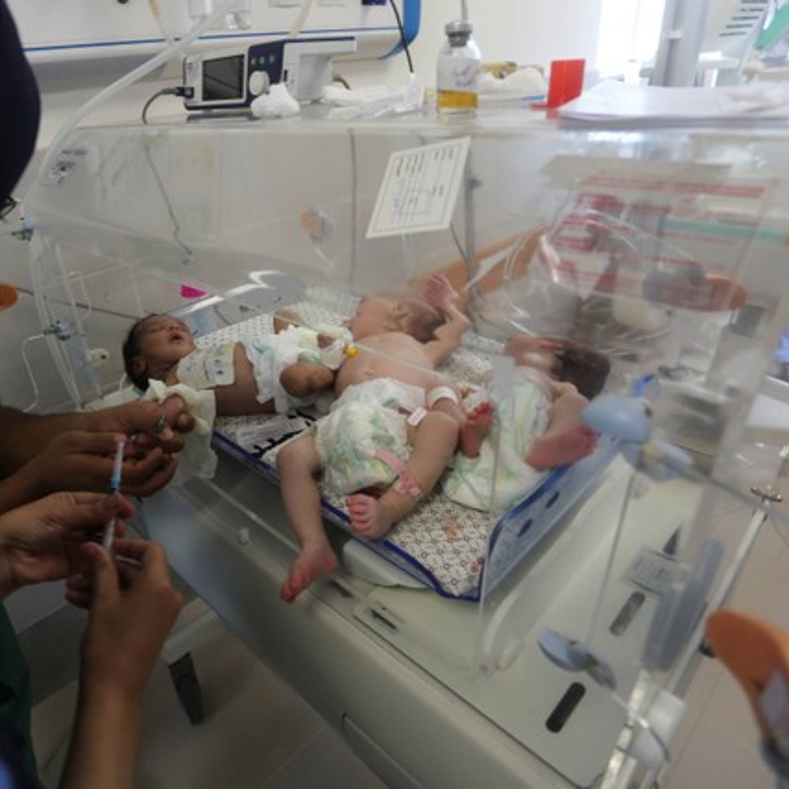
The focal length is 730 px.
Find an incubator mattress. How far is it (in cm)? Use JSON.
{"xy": [431, 523], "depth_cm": 77.8}
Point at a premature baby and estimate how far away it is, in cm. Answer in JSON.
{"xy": [237, 364], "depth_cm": 105.8}
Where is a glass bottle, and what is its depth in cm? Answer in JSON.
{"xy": [459, 72], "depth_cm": 69.7}
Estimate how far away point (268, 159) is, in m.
0.815
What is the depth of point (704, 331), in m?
0.496
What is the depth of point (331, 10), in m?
1.372
